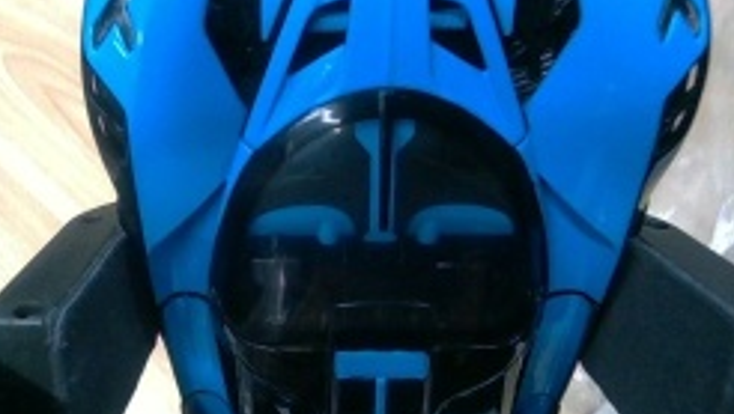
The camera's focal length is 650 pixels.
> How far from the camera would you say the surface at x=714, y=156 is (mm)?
313mm
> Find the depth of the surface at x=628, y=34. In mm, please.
71mm
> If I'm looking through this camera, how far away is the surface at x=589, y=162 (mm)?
76mm
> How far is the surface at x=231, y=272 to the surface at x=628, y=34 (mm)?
51mm
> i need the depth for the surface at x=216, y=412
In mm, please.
84mm
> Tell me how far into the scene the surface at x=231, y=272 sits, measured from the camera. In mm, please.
76mm
